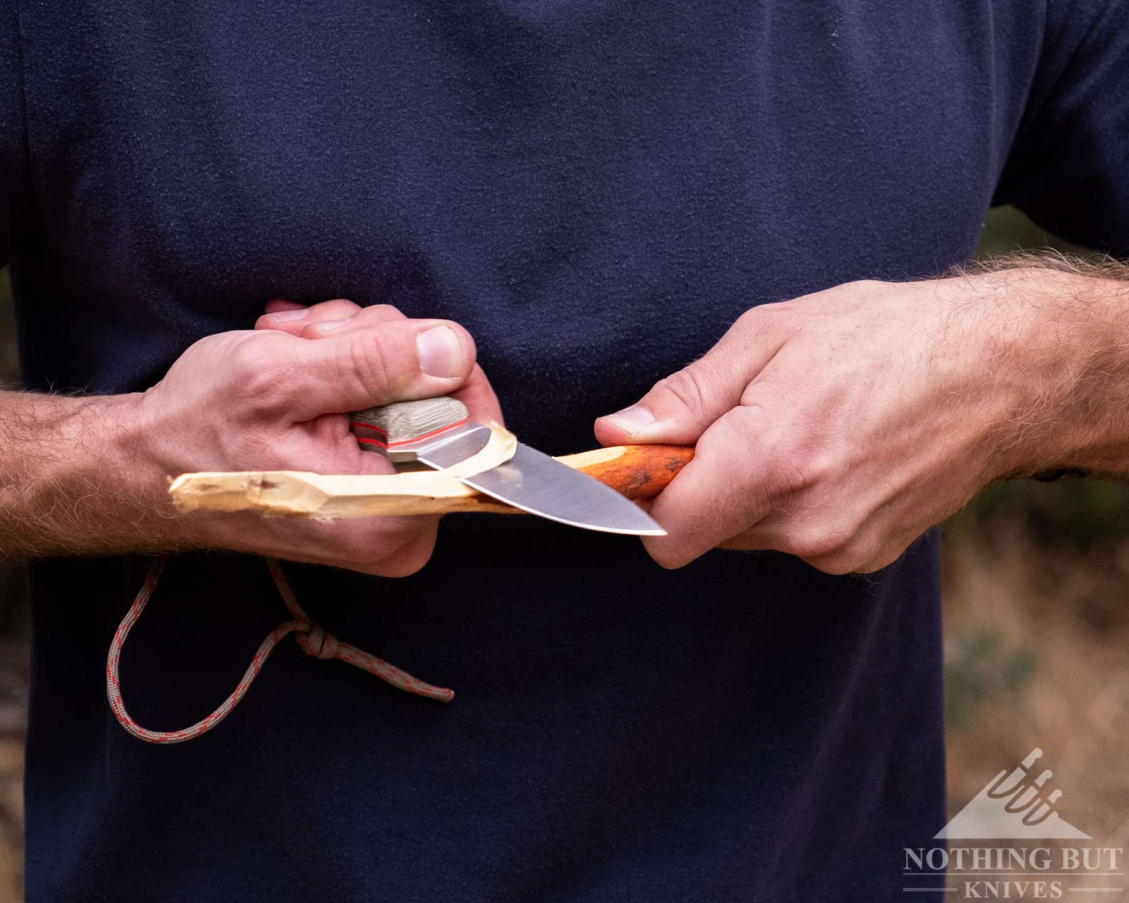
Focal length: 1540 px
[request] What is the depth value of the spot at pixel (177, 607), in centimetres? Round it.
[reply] 72 cm
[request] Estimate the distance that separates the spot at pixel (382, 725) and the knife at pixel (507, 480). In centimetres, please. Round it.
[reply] 18 cm
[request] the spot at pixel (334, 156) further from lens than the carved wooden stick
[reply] yes
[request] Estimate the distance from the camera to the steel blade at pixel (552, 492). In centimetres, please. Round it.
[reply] 57 cm
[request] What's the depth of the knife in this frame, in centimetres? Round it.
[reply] 57 cm
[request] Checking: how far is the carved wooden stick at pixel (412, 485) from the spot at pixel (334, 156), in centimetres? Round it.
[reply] 18 cm
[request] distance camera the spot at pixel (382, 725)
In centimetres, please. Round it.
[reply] 70 cm
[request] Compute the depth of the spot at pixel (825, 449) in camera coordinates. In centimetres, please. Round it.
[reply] 63 cm
